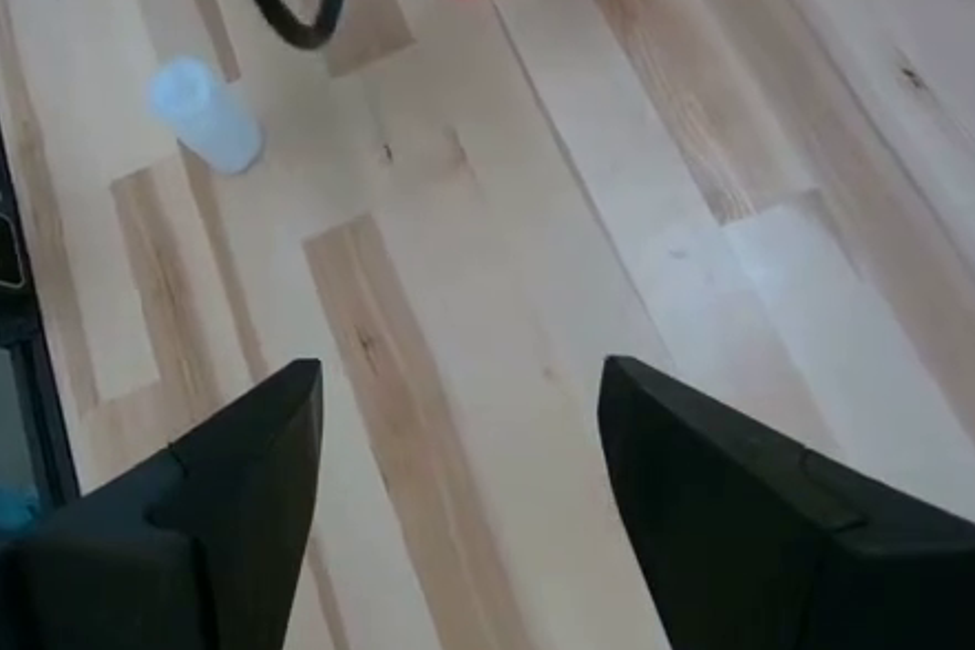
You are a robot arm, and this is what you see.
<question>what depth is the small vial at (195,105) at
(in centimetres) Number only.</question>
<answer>31.1</answer>
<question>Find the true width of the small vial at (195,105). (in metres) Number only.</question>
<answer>0.032</answer>
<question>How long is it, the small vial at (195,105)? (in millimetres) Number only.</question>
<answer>62</answer>
